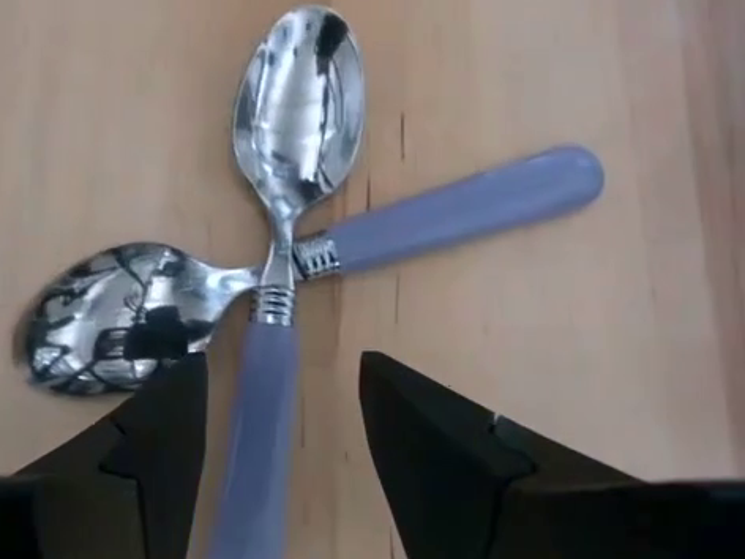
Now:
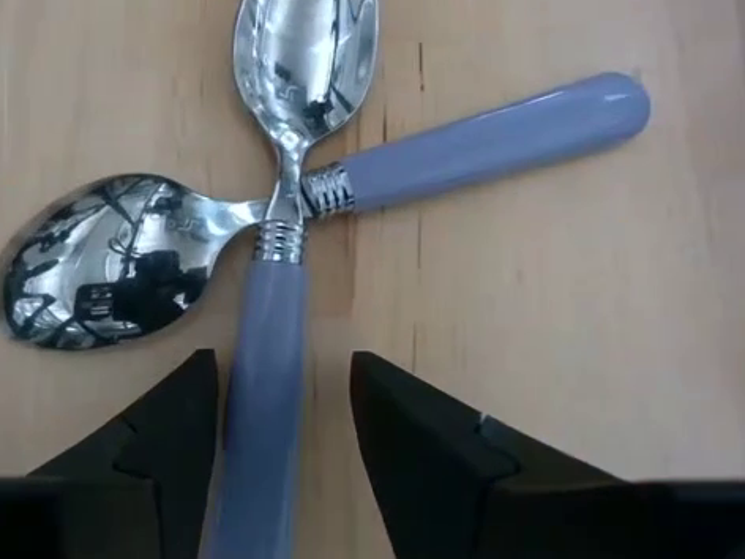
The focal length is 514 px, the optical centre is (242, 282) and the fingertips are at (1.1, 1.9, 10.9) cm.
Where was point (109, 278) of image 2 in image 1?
[121, 332]
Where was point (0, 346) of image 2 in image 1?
[21, 393]
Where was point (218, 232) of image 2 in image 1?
[217, 292]
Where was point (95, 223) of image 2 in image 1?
[109, 283]
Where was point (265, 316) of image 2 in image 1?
[259, 370]
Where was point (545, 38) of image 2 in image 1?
[514, 111]
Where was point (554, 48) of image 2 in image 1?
[522, 120]
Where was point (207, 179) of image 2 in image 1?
[208, 247]
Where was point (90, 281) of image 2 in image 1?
[104, 335]
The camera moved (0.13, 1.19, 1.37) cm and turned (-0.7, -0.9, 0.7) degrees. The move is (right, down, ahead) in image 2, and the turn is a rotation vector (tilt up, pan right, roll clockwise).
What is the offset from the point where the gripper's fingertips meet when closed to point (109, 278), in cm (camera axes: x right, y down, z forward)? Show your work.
Same point in image 1: (121, 332)
Lens distortion: small
Corrected for the turn = (121, 332) rotated by (0.7, 0.9, -0.7) degrees = (130, 327)
Shift in y = 327 - 278 = 49 px
Pixels from centre = 327 - 282 = 45 px
Depth = (focal length × move down - pixels from centre × move ahead) / shift = (514 × 1.19 - 45 × 1.37) / 49 = (611.66 - 61.65) / 49 = 550.01 / 49 = 11.2 cm
Right of the camera = (x - centre x) × depth / focal length = (109 - 242) × 11.2 / 514 = -2.9 cm
Down from the camera = (y - centre y) × depth / focal length = (278 - 282) × 11.2 / 514 = -0.1 cm
Offset = (right, down, depth) - fingertips = (-2.9, -0.1, 11.2) - (1.1, 1.9, 10.9) = (-4.0, -2.0, 0.3) cm
Would closing now pinch that exact spot? maybe
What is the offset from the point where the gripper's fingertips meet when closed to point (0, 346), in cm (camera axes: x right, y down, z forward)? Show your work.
Same point in image 1: (21, 393)
Lens distortion: small
Corrected for the turn = (21, 393) rotated by (0.7, 0.9, -0.7) degrees = (32, 388)
Shift in y = 388 - 346 = 42 px
Pixels from centre = 388 - 282 = 106 px
Depth = (focal length × move down - pixels from centre × move ahead) / shift = (514 × 1.19 - 106 × 1.37) / 42 = (611.66 - 145.22) / 42 = 466.44 / 42 = 11.1 cm
Right of the camera = (x - centre x) × depth / focal length = (0 - 242) × 11.1 / 514 = -5.2 cm
Down from the camera = (y - centre y) × depth / focal length = (346 - 282) × 11.1 / 514 = 1.4 cm
Offset = (right, down, depth) - fingertips = (-5.2, 1.4, 11.1) - (1.1, 1.9, 10.9) = (-6.3, -0.5, 0.2) cm
Would closing now pinch that exact spot? no
